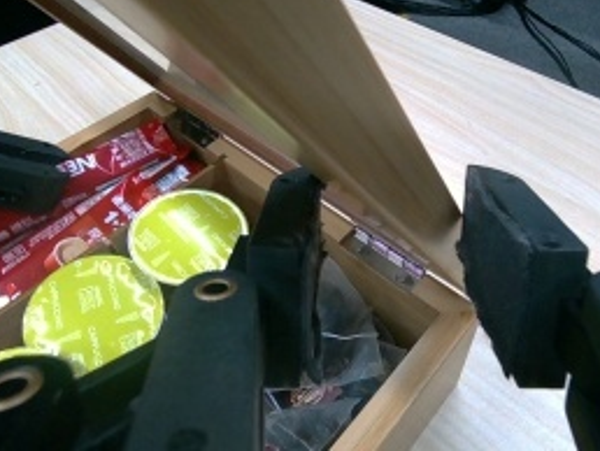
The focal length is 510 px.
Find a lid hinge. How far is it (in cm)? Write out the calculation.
Location: (375, 249)
Opposite edges: (352, 238), (419, 280)
Apparent span = √((419 - 352)² + (280 - 238)²) = 79 px
Real span ≈ 3.5 cm
Distance = focal length × real span / apparent span = 510 × 3.5 / 79 = 22.6 cm
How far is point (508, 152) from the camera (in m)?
0.37
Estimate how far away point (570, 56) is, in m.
1.58
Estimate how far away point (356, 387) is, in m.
0.20
